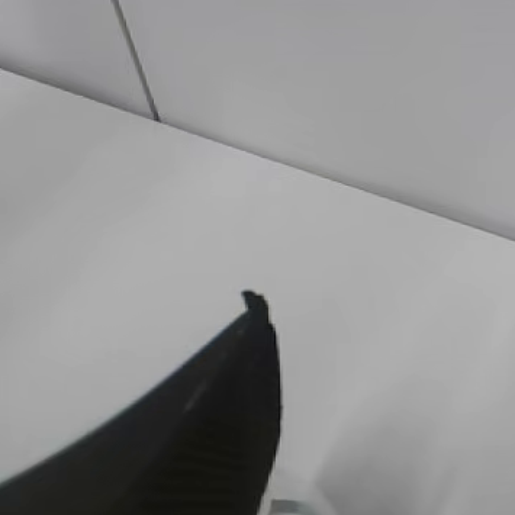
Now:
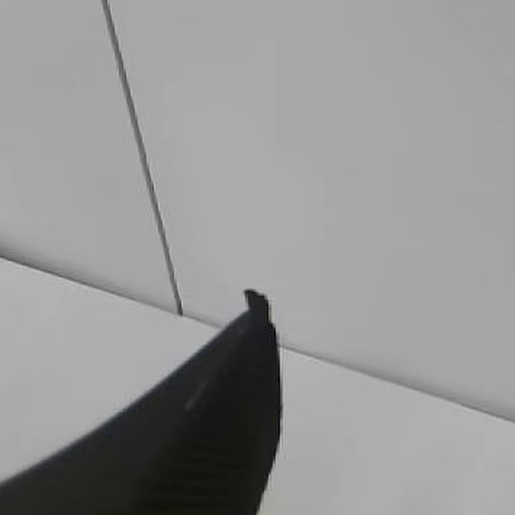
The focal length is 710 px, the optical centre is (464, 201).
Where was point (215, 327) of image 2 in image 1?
[197, 137]
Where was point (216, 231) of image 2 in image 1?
[183, 9]
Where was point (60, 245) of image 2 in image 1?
[7, 33]
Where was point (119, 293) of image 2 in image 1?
[84, 94]
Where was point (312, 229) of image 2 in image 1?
[303, 4]
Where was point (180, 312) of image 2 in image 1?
[156, 118]
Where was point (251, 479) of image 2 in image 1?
on the gripper
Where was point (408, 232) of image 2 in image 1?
[431, 6]
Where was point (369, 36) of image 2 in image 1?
out of view
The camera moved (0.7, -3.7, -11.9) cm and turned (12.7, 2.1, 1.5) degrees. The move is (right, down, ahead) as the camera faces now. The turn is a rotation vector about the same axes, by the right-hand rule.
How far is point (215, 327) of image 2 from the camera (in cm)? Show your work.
In image 1: (197, 137)
Lens distortion: small
Corrected for the turn = (197, 137) rotated by (-12.7, -2.1, -1.5) degrees = (166, 303)
Parallax in x = 166 - 215 = -49 px
Pixels from centre = 166 - 464 = -298 px
Depth = (focal length * move right - pixels from centre * move ahead) / parallax = (710 * 0.7 - (-298) * (-11.9)) / (-49) = (497 - 3546.2) / (-49) = -3049.2 / (-49) = 62.2 cm
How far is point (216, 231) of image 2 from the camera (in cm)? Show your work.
In image 1: (183, 9)
Lens distortion: small
Corrected for the turn = (183, 9) rotated by (-12.7, -2.1, -1.5) degrees = (159, 177)
Parallax in x = 159 - 216 = -57 px
Pixels from centre = 159 - 464 = -305 px
Depth = (focal length * move right - pixels from centre * move ahead) / parallax = (710 * 0.7 - (-305) * (-11.9)) / (-57) = (497 - 3629.5) / (-57) = -3132.5 / (-57) = 55.0 cm
